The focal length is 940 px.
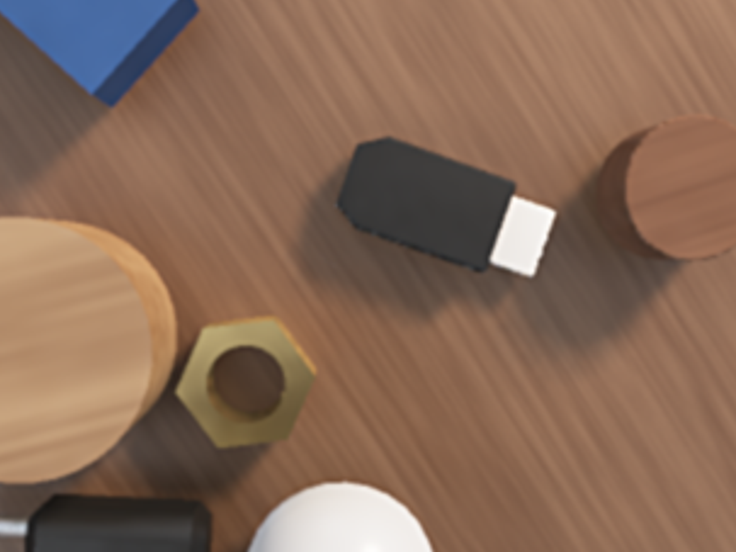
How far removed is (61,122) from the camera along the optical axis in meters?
0.208

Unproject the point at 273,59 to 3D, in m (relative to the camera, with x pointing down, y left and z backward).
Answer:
(-0.047, 0.021, -0.210)

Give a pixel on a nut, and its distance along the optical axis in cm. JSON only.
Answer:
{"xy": [234, 419], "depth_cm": 20.1}

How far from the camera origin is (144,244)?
0.688 ft

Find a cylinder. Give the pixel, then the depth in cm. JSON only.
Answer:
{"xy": [25, 346], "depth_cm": 17.7}

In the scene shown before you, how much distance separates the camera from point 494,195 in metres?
0.203

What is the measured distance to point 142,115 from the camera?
8.23 inches

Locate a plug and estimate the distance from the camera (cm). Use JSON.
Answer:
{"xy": [440, 207], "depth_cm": 20.2}

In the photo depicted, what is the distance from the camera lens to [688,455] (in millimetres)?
218

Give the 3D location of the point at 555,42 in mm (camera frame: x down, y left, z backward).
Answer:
(-52, -42, -214)

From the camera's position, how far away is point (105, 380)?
0.585 ft

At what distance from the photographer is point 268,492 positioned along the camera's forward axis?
21.3cm

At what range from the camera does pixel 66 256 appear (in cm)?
17.7
